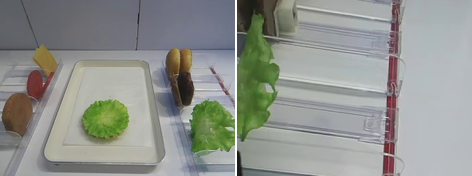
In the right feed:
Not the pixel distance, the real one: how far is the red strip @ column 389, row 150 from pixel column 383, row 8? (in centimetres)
21.1 centimeters
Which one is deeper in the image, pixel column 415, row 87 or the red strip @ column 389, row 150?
pixel column 415, row 87
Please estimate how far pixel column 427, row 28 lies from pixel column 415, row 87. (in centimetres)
10.2 centimeters
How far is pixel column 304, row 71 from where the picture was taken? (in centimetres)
36.8 centimeters
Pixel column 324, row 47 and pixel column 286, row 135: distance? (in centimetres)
12.3 centimeters
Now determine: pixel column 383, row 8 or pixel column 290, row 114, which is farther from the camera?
pixel column 383, row 8
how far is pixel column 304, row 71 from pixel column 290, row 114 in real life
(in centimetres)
5.8 centimeters
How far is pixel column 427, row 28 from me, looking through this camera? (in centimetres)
43.1 centimeters
